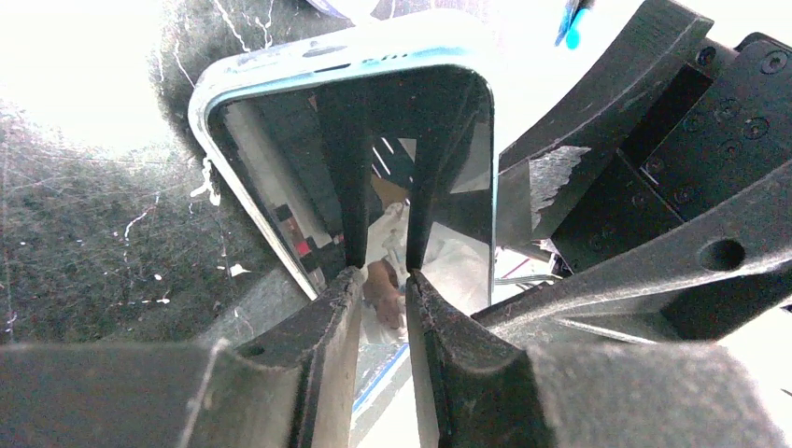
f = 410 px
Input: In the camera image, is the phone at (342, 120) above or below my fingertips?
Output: above
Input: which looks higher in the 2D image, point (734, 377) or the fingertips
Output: the fingertips
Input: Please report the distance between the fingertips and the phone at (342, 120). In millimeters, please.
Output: 67 millimeters
